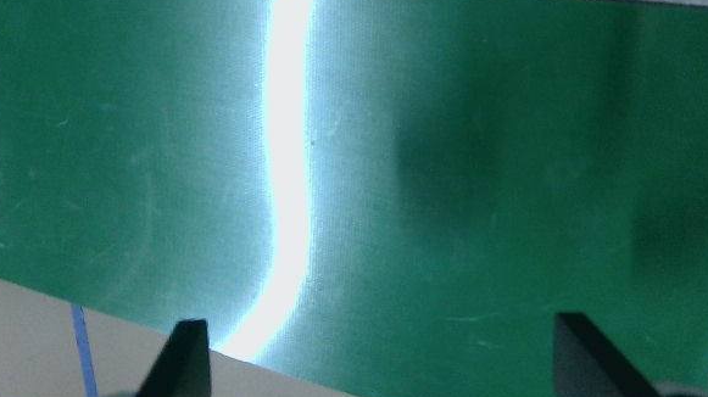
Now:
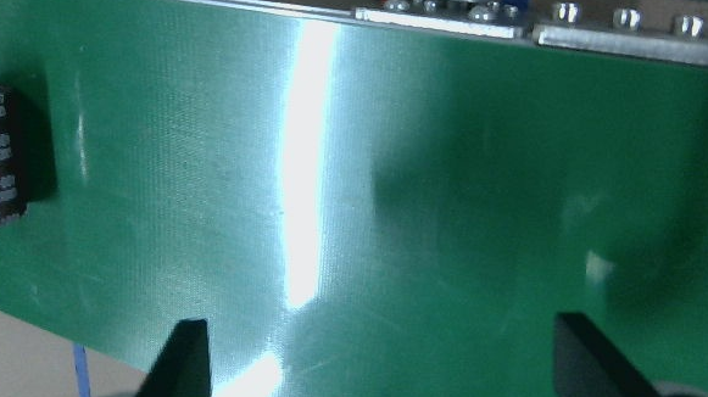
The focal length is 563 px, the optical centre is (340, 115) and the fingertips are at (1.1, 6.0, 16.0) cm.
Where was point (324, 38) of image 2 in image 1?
out of view
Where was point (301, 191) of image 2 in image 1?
[288, 148]
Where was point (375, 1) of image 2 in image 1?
out of view
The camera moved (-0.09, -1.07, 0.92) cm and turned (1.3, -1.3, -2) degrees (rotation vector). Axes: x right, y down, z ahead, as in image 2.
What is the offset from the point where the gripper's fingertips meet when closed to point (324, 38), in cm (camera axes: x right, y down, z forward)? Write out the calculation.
Match in image 1: out of view, so can't triangulate
Estimated depth ≈ 16.9 cm
Right of the camera = (x - centre x) · depth / focal length = (324 - 340) · 16.9 / 563 = -0.5 cm
Down from the camera = (y - centre y) · depth / focal length = (38 - 115) · 16.9 / 563 = -2.3 cm
From the fingertips = (right, down, depth) - fingertips = (-0.5, -2.3, 16.9) - (1.1, 6.0, 16.0) = (-1.6, -8.3, 0.9) cm
Between the fingers? no
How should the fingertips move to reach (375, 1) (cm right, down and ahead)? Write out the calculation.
Match in image 1: out of view, so can't triangulate
Estimated depth ≈ 22.9 cm
Right of the camera = (x - centre x) · depth / focal length = (375 - 340) · 22.9 / 563 = 1.4 cm
Down from the camera = (y - centre y) · depth / focal length = (1 - 115) · 22.9 / 563 = -4.6 cm
From the fingertips = (right, down, depth) - fingertips = (1.4, -4.6, 22.9) - (1.1, 6.0, 16.0) = (0.3, -10.6, 6.9) cm
Between the fingers? no
